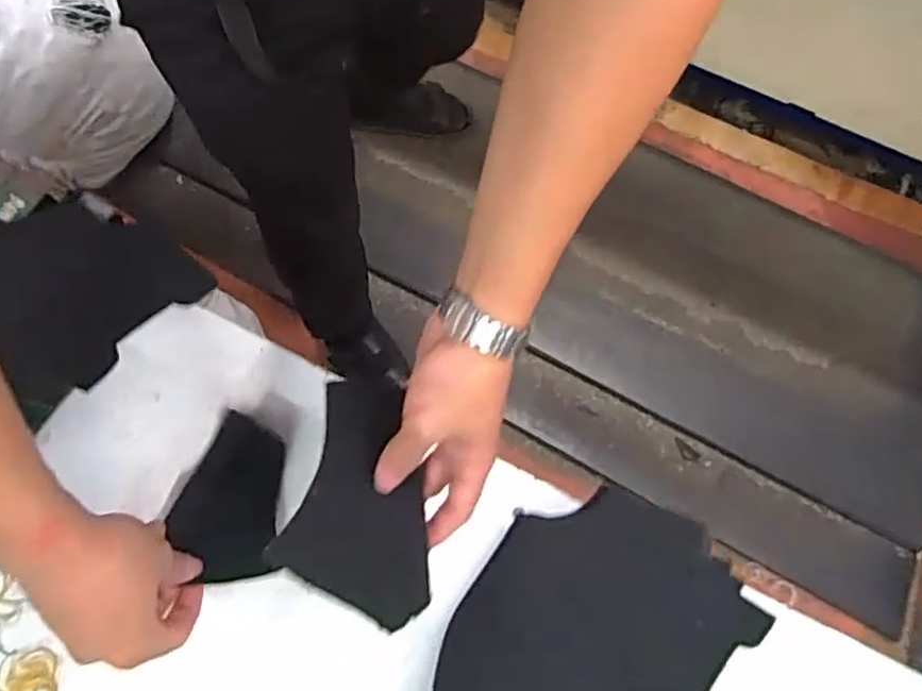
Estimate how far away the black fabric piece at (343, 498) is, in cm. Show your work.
Edges: (386, 384), (388, 631)
True size ≈ 16.4 cm
Apparent size = sqrt((388 - 386)^2 + (631 - 384)^2) = 247 px
Focal length ≈ 670 px
Depth = focal length * true size / apparent size = 670 * 16.4 / 247 = 44.5 cm
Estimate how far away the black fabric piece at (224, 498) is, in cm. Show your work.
Edges: (234, 411), (215, 584)
True size ≈ 13.4 cm
Apparent size = sqrt((234 - 215)^2 + (584 - 411)^2) = 174 px
Depth = focal length * true size / apparent size = 670 * 13.4 / 174 = 51.6 cm
